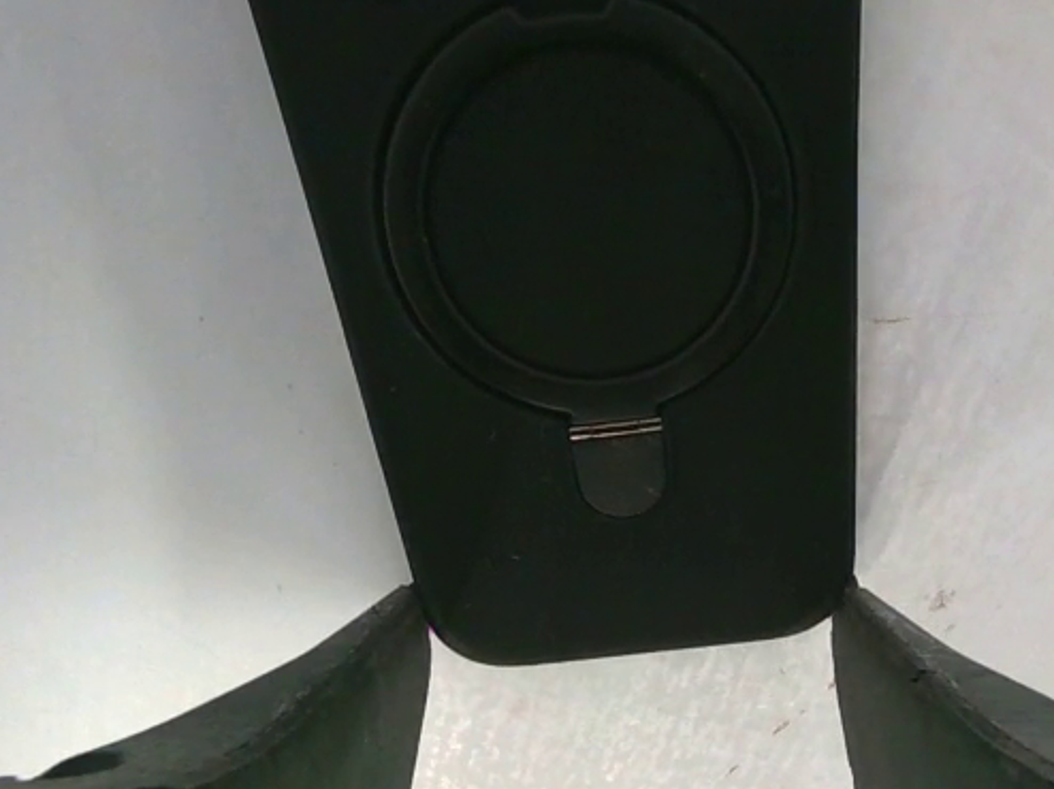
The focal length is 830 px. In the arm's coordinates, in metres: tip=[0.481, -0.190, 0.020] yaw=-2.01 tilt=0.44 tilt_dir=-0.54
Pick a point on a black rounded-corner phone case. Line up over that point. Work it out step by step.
Black rounded-corner phone case: at (585, 199)
Spot straight below the gripper: (628, 599)
Error right in the picture ≈ -0.005 m
Error up in the picture ≈ 0.069 m
Picture right, in the arm's axes = (cos(yaw), sin(yaw)) = (cos(-2.01), sin(-2.01)) = (-0.425, -0.905)
Picture up, in the arm's axes = (-sin(yaw), cos(yaw)) = (0.905, -0.425)
Move = error right * picture right + error up * picture up = -0.005 * (-0.425, -0.905) + 0.069 * (0.905, -0.425) = (0.065, -0.025) m
Goal = tip + move = (0.481, -0.190) + (0.065, -0.025) = (0.546, -0.215) m
Length of the move = sqrt(0.065^2 + (-0.025)^2) = 0.070 m
Lined up already (within 0.02 m)? 0.070 >= 0.02, so no
